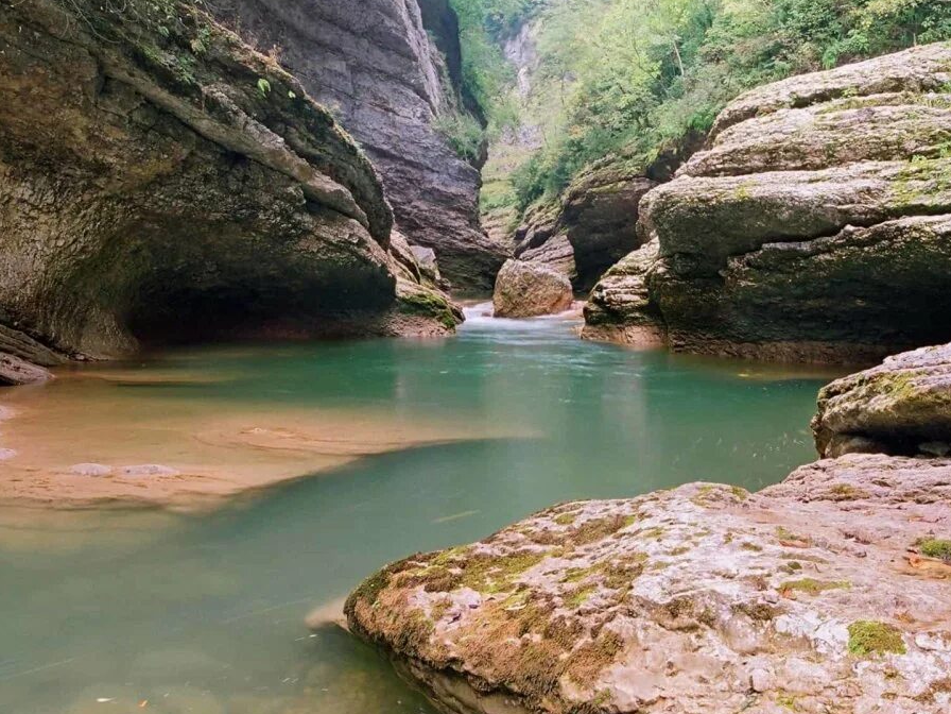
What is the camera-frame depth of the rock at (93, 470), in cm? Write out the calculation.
Opposite edges: (68, 469), (113, 470)
Physical span parallel to the image plane ≈ 26.6 cm
Span in the image = √((113 − 68)² + (470 − 469)²) = 45 px
Focal length ≈ 740 px
Distance from the camera = focal length × physical span ÷ span in the image = 740 × 26.6 ÷ 45 = 437.4 cm
